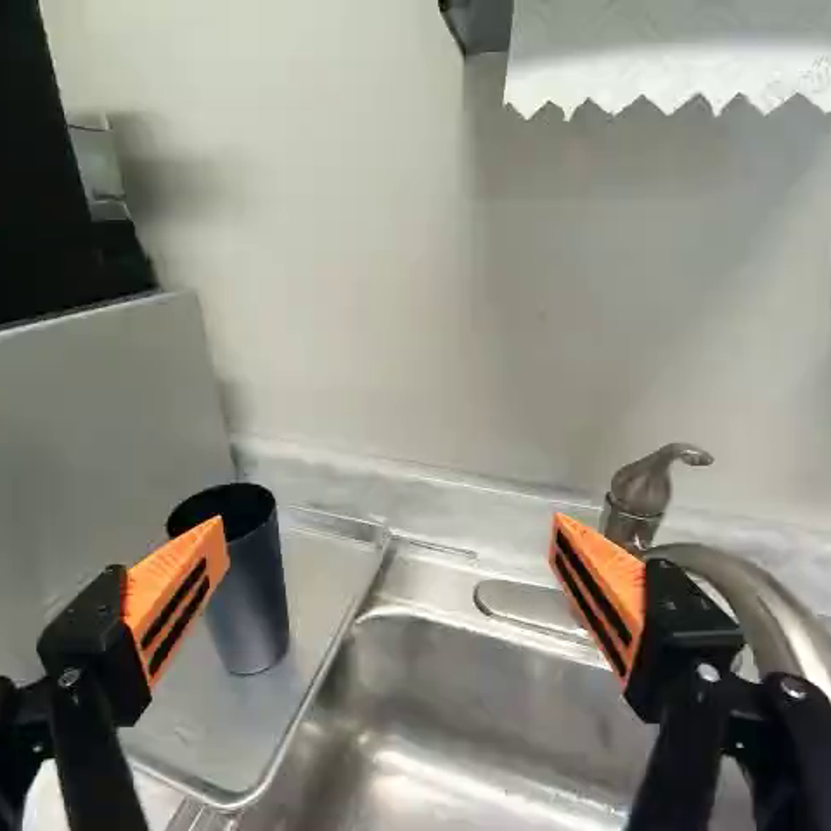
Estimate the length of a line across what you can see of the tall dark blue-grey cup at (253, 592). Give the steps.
Actual span ≈ 17.8 cm
Endpoints: (210, 489), (281, 658)
Span in pixels = √((281 - 210)² + (658 - 489)²) = 183 px
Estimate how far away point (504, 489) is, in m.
0.51
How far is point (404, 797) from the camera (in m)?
0.46
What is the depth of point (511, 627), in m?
0.44
